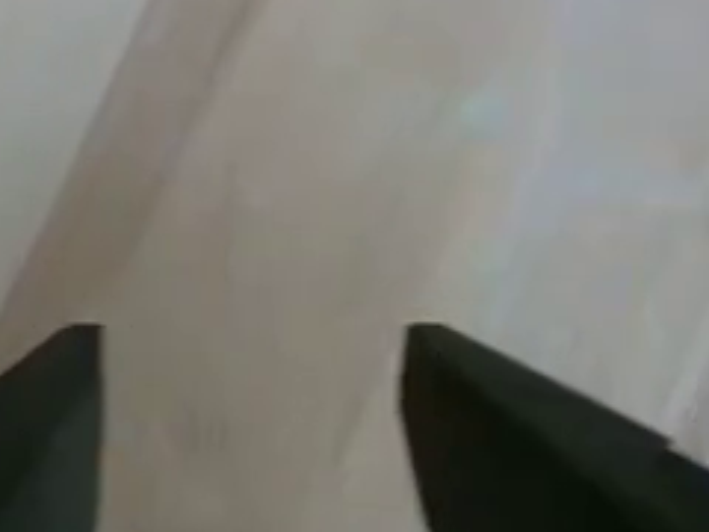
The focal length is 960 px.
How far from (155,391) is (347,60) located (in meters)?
0.059

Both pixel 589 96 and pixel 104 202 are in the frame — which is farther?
pixel 589 96

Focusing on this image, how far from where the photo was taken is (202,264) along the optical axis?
14.5cm

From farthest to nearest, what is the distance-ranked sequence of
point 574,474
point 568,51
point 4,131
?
point 568,51, point 4,131, point 574,474

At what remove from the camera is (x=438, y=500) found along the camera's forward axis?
0.095m

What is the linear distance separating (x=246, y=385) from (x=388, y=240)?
0.031 m

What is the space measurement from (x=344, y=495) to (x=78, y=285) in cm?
5.2

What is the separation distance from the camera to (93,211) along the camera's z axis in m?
0.139

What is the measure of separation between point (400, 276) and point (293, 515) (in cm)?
4.0

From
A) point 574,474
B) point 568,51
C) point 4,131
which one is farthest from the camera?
point 568,51

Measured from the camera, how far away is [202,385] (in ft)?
0.477

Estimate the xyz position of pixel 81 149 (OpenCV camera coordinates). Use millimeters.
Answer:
(-41, -17, 138)

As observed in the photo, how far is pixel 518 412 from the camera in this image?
84 mm

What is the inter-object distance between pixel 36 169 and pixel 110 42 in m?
0.022

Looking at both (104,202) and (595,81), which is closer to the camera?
(104,202)

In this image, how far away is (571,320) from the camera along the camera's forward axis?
163 millimetres

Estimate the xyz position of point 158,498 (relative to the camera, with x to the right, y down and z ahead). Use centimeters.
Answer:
(-3.0, 3.5, 14.4)

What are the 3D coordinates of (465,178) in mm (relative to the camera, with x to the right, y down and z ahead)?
(16, -14, 157)

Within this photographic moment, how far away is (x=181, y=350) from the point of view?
0.144 m

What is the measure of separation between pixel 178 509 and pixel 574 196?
0.080 m

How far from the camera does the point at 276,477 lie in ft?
0.491

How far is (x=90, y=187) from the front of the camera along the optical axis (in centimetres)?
13.9

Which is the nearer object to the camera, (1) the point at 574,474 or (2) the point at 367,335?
(1) the point at 574,474
